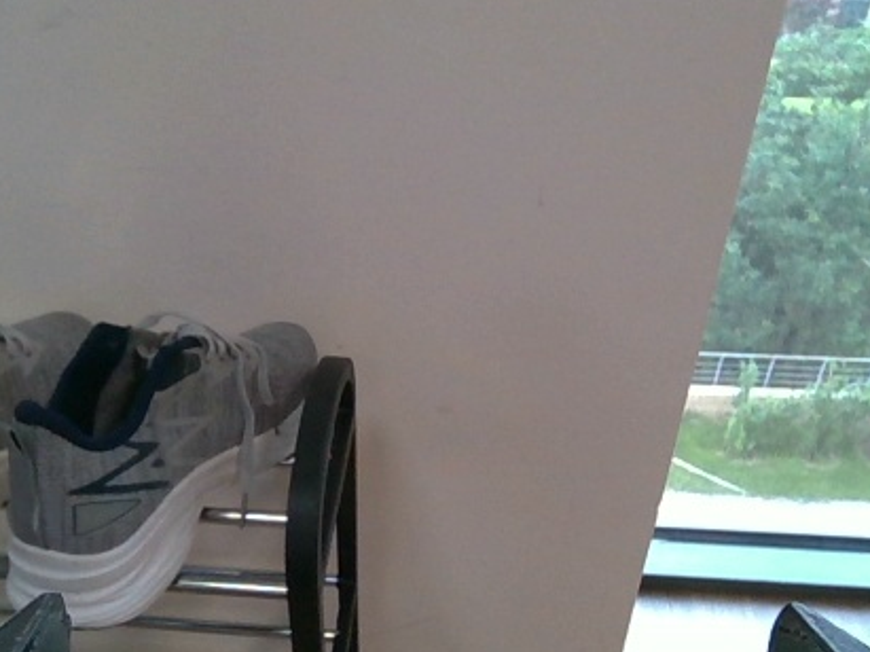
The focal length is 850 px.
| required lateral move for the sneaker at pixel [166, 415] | left |
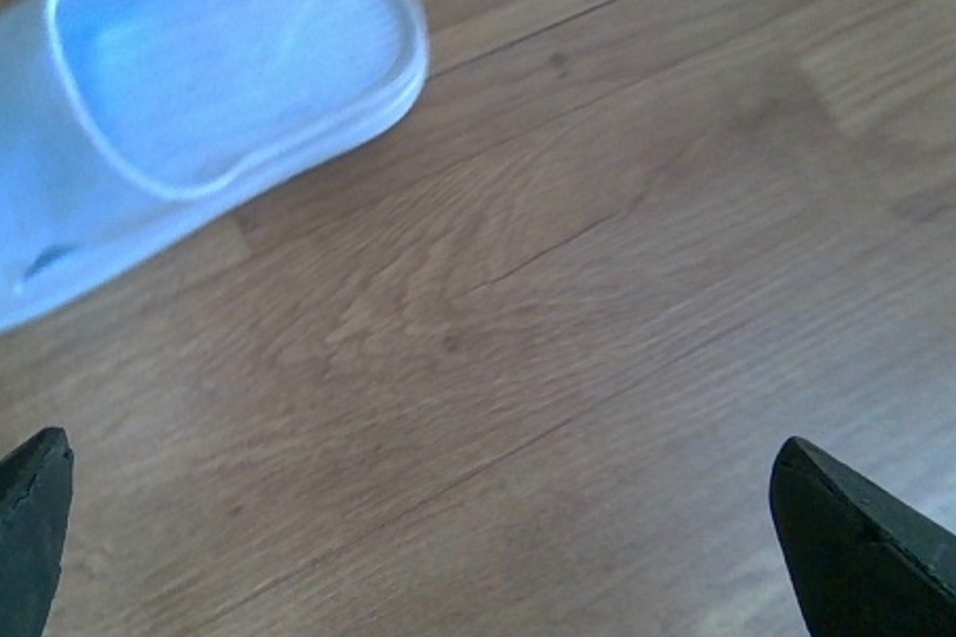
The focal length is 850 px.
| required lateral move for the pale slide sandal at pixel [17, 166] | left |
